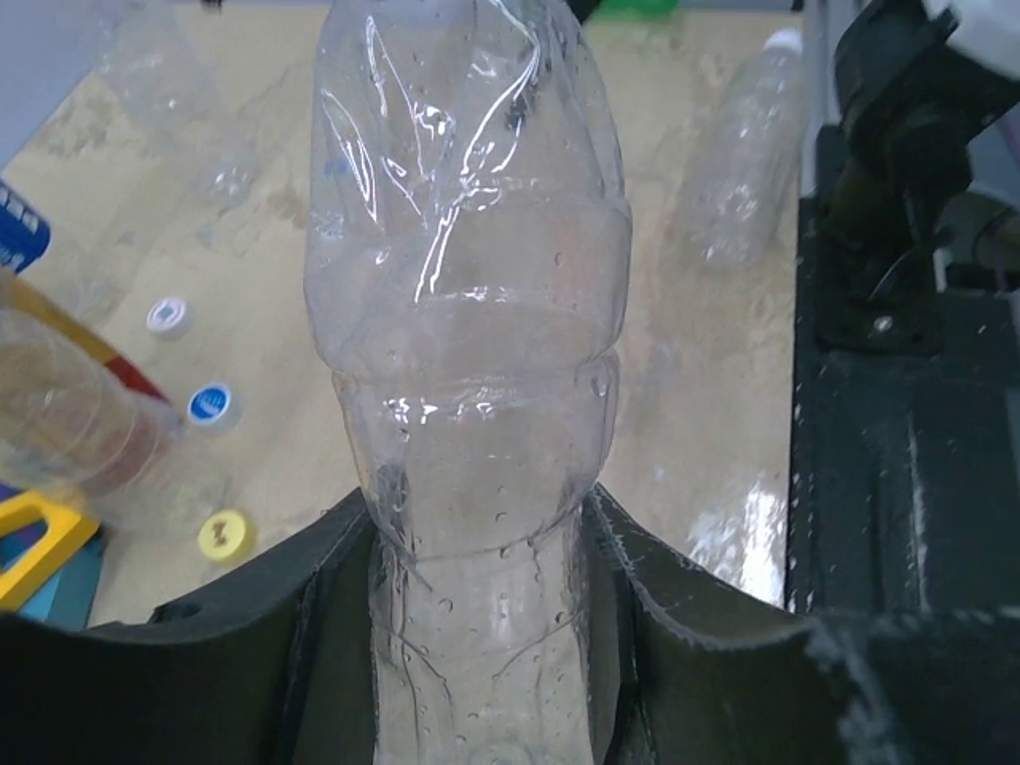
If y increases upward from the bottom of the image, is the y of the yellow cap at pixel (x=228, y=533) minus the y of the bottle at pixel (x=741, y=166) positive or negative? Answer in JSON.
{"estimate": "negative"}
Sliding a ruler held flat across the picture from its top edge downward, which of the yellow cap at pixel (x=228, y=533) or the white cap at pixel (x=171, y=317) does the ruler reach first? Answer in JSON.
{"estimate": "the white cap"}
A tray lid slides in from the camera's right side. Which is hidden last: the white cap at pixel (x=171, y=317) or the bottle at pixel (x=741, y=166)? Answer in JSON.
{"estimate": "the white cap"}
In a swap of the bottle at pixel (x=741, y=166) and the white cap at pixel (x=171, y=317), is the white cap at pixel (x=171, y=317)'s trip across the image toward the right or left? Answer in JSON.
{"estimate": "right"}
